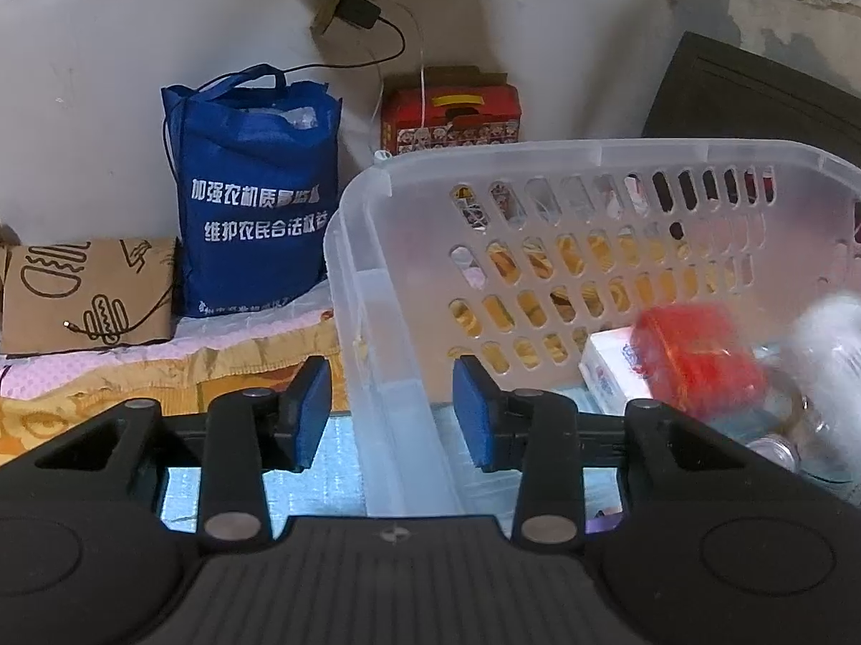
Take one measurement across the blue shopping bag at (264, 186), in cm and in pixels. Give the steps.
Physical size ~ 24.4 cm
Edge pixels: (177, 195), (337, 180)
Size in pixels = sqrt((337 - 177)**2 + (195 - 180)**2) = 161 px
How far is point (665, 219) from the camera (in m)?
0.23
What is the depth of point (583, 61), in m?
1.05
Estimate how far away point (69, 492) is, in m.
0.06
